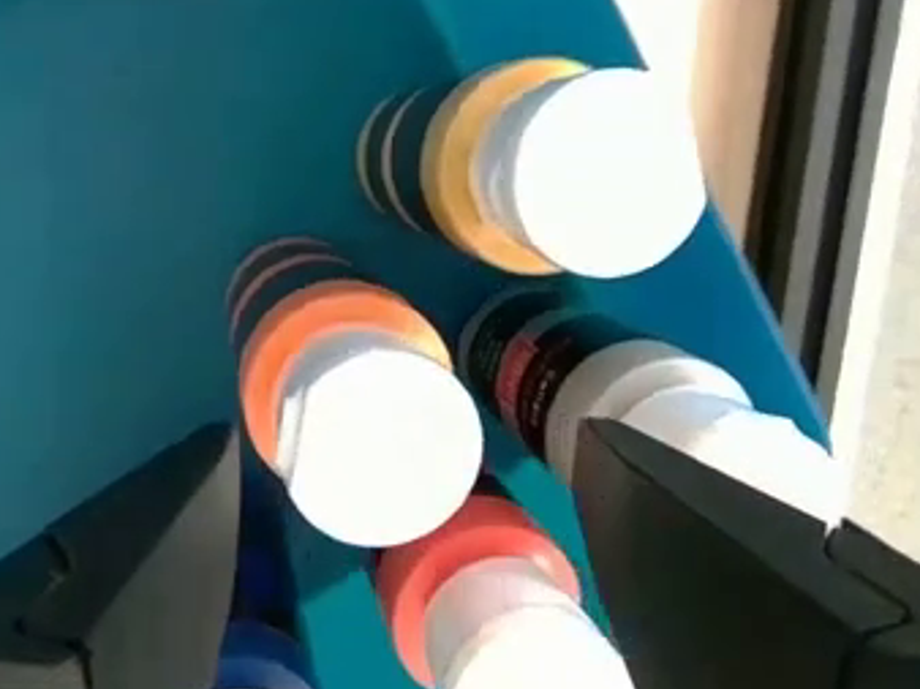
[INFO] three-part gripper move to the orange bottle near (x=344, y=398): 1 cm to the left, 1 cm up, 1 cm forward
